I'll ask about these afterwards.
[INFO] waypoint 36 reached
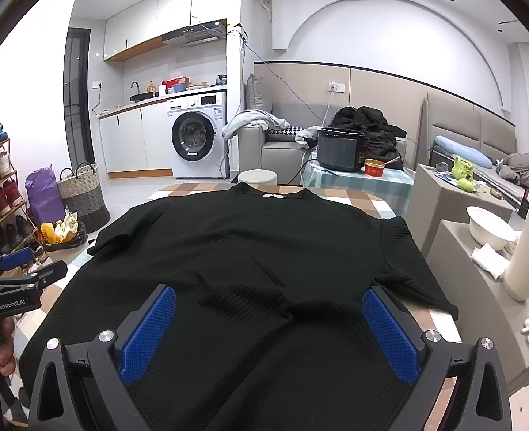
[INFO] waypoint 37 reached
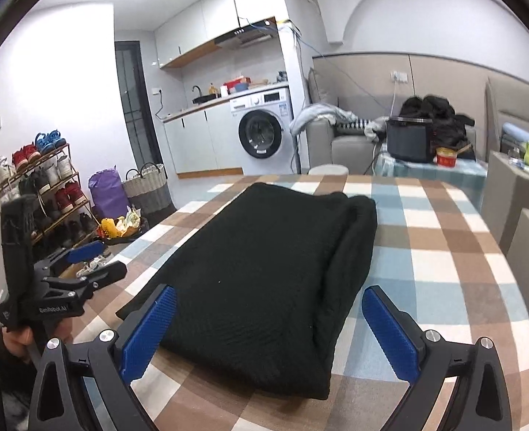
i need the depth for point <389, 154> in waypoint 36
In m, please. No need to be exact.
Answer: 1.6 m
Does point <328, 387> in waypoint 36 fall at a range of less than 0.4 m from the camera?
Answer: yep
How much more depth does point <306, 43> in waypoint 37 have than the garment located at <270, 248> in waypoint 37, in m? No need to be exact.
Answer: 1.9 m
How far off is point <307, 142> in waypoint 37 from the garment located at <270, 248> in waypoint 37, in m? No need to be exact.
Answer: 2.0 m
